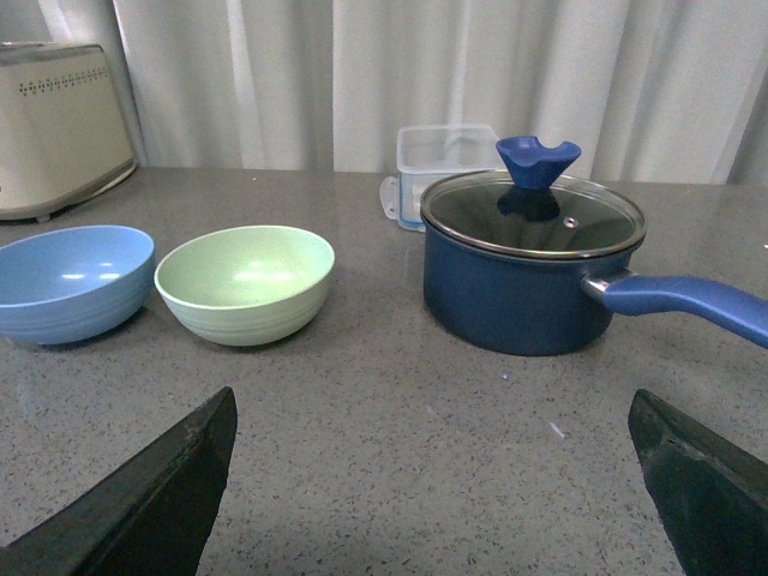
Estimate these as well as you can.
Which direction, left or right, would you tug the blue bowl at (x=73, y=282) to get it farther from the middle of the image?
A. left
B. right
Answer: A.
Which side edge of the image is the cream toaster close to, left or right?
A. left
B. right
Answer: A.
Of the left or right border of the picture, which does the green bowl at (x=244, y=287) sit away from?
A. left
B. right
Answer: B.
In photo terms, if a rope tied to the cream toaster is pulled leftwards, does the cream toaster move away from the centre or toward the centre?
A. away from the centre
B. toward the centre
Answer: A.
